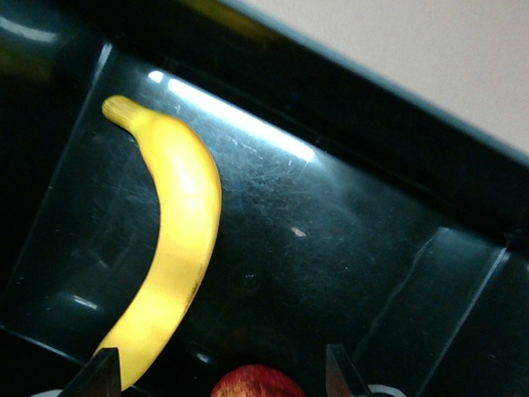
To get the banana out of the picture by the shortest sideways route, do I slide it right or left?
Left.
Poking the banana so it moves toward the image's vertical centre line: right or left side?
Left.
